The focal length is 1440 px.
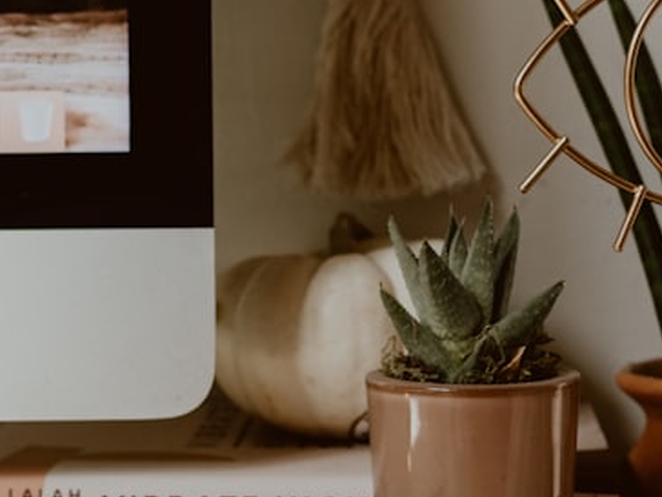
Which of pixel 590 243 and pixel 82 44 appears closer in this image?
pixel 82 44

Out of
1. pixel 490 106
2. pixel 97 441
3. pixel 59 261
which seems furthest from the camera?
pixel 490 106

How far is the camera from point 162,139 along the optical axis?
2.04ft

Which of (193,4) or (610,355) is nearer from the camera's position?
(193,4)

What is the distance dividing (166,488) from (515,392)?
173mm

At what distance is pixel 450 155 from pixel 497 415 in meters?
0.28

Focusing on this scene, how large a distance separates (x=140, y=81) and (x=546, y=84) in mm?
327

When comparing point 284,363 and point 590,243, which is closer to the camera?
point 284,363

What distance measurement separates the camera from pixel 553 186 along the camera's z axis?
34.4 inches

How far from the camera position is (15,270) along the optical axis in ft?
2.01

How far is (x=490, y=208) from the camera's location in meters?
0.61

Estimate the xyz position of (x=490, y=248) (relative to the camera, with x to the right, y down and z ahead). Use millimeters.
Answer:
(65, 0, 604)

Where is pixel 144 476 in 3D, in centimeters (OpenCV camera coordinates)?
(-9, 11, 66)

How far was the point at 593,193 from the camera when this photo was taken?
88 cm

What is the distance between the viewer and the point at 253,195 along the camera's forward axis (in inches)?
34.2

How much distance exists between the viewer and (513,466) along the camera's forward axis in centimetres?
59

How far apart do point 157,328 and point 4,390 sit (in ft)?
0.24

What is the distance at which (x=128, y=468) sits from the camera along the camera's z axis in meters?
0.67

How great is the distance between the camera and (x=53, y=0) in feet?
2.05

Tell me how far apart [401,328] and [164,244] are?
0.36 ft

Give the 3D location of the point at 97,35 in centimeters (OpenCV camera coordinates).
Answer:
(-10, -9, 63)

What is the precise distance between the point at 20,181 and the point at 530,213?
1.19ft

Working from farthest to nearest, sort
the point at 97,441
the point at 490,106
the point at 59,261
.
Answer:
1. the point at 490,106
2. the point at 97,441
3. the point at 59,261
